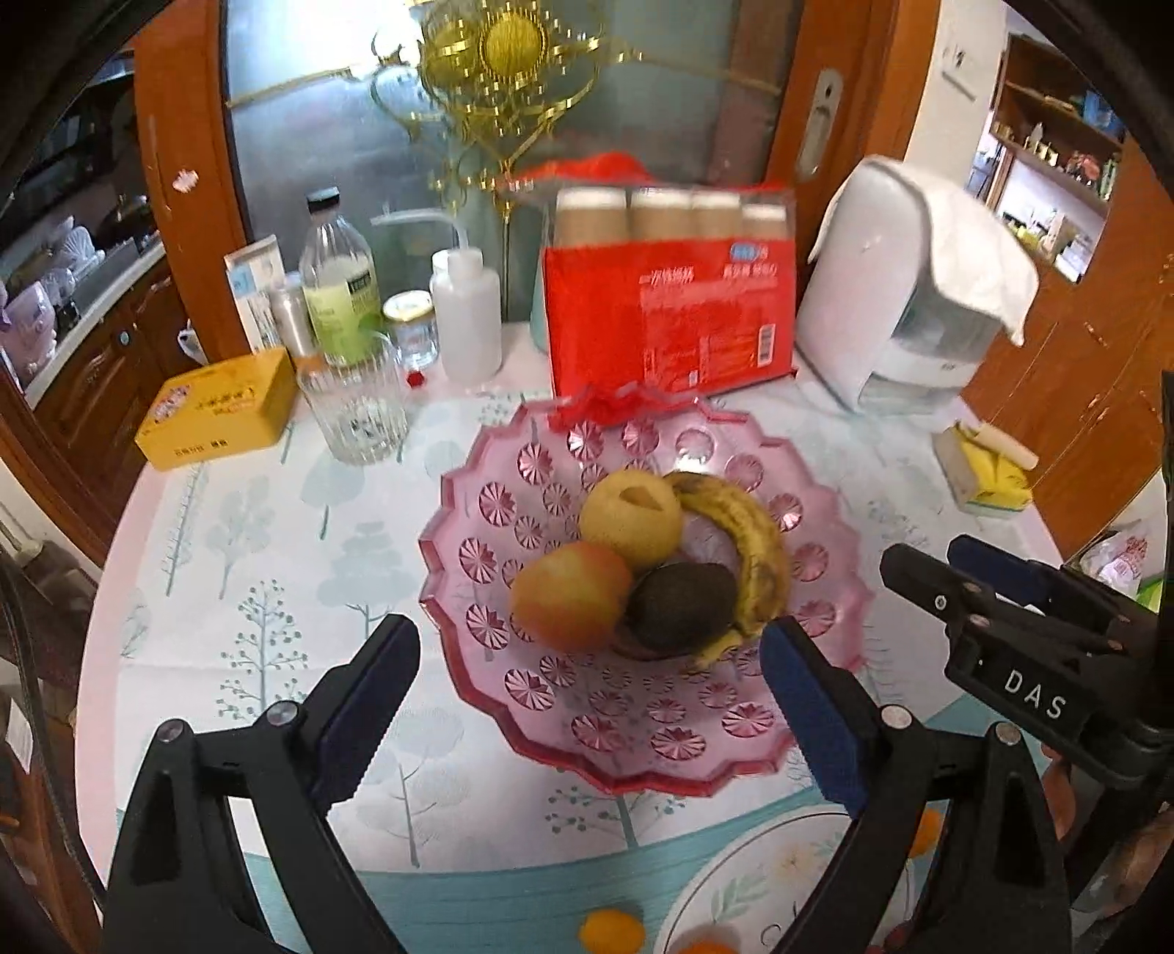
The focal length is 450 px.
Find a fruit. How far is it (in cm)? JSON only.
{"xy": [569, 597], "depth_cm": 22.6}
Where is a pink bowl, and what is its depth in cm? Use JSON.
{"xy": [674, 726], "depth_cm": 22.2}
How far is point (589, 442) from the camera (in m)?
0.34
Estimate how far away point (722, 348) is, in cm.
38.8
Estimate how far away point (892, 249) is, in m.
0.31
